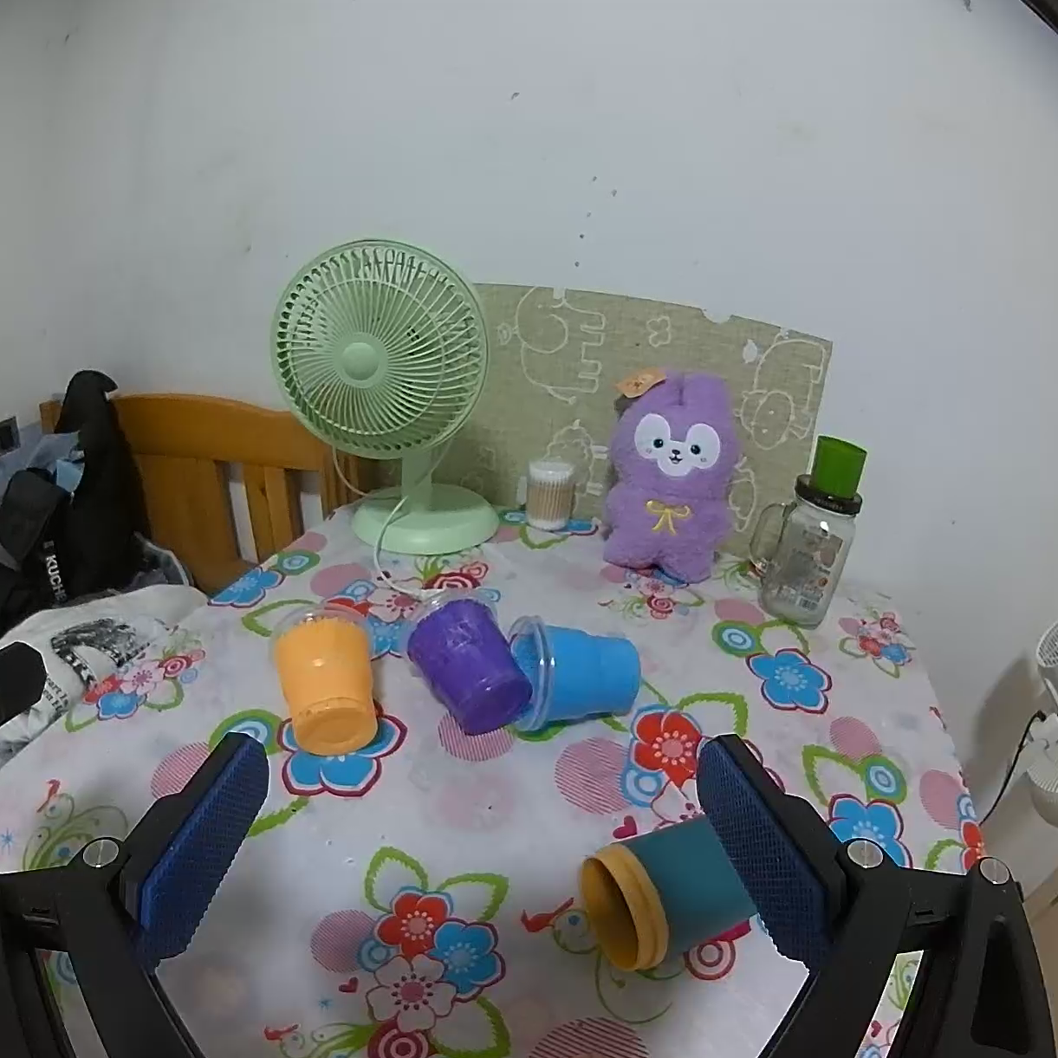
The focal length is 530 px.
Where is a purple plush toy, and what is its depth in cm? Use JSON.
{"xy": [675, 451], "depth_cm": 50.7}
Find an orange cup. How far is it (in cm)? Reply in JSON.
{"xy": [323, 643], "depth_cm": 33.1}
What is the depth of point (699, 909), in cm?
19.3
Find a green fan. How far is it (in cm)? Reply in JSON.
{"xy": [381, 345], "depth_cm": 42.5}
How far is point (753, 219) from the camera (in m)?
0.419
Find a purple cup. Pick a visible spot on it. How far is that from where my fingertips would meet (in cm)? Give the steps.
Where the fingertips would meet: pixel (485, 736), depth ≈ 12.9 cm
Purple cup: pixel (458, 646), depth ≈ 34.1 cm
Ahead = object depth − fingertip depth = 34.1 − 12.9 = 21.2 cm
Right of the fingertips ≈ -1.6 cm
Down from the fingertips ≈ 0.0 cm
Distance = √(ahead² + right² + down²) = √(21.2² + (-1.6)² + 0.0²) = 21.3 cm
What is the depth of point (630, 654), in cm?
35.3
